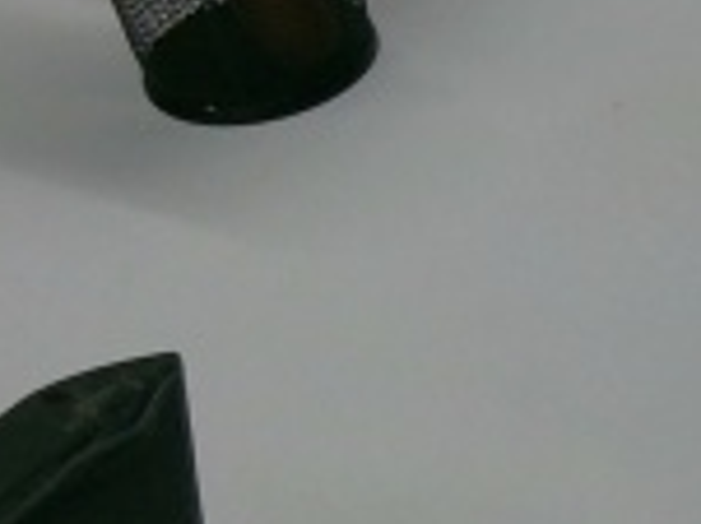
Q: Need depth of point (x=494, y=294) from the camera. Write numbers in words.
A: two hundred sixty-nine millimetres
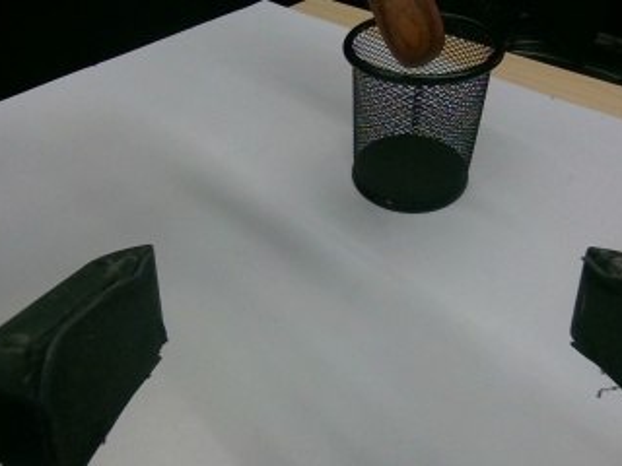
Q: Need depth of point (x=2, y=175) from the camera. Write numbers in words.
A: three hundred forty-five millimetres
